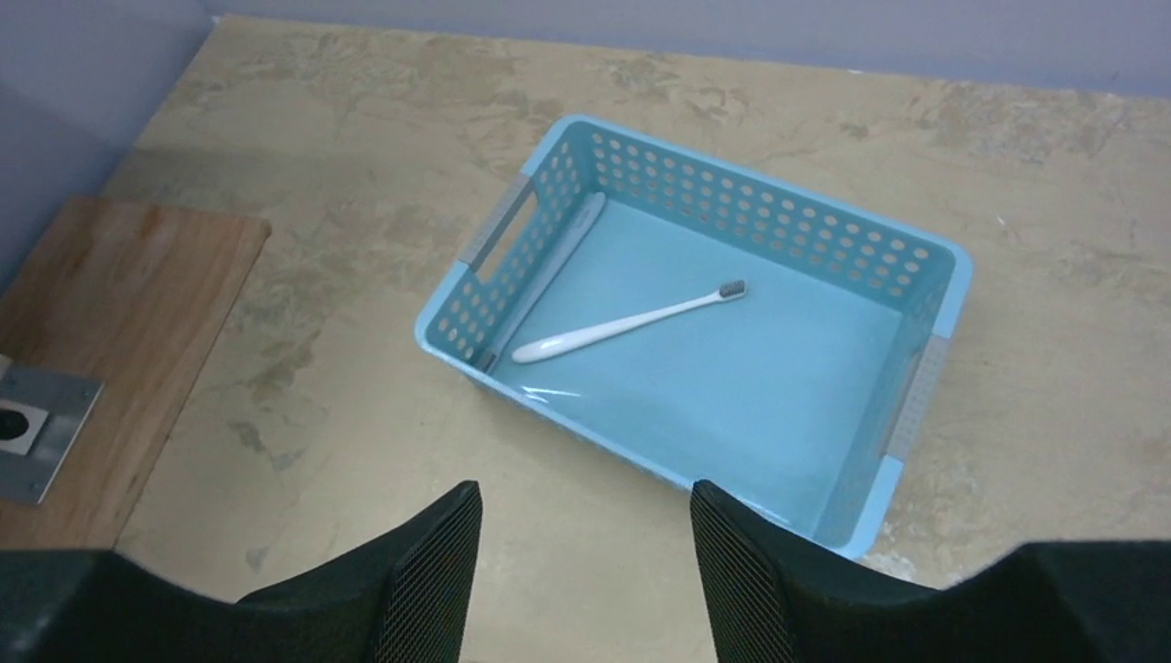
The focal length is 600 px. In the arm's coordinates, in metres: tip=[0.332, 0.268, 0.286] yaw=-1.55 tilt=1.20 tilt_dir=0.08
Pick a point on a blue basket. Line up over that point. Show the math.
Blue basket: at (762, 394)
Where the gripper would land: (653, 577)
Gap right in the image ≈ 0.084 m
Gap up in the image ≈ 0.119 m
Image right, in the arm's axes = (cos(yaw), sin(yaw)) = (cos(-1.55), sin(-1.55)) = (0.021, -1.000)
Image up, in the arm's axes = (-sin(yaw), cos(yaw)) = (1.000, 0.021)
Move = gap right · image right + gap up · image up = 0.084 · (0.021, -1.000) + 0.119 · (1.000, 0.021) = (0.121, -0.082) m
Goal = tip + move = (0.332, 0.268) + (0.121, -0.082) = (0.453, 0.186) m
Distance to move = √(0.121² + (-0.082)²) = 0.146 m
Lined up before moving (within 0.02 m)? 0.146 ≥ 0.02, so no
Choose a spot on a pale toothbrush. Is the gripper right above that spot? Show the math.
Pale toothbrush: at (539, 351)
Where the gripper would land: (653, 577)
Gap right in the image ≈ -0.076 m
Gap up in the image ≈ 0.161 m
Image right, in the arm's axes = (cos(yaw), sin(yaw)) = (cos(-1.55), sin(-1.55)) = (0.021, -1.000)
Image up, in the arm's axes = (-sin(yaw), cos(yaw)) = (1.000, 0.021)
Move = gap right · image right + gap up · image up = -0.076 · (0.021, -1.000) + 0.161 · (1.000, 0.021) = (0.159, 0.079) m
Goal = tip + move = (0.332, 0.268) + (0.159, 0.079) = (0.491, 0.347) m
Distance to move = √(0.159² + 0.079²) = 0.178 m
Lined up (within 0.02 m)? 0.178 ≥ 0.02, so no
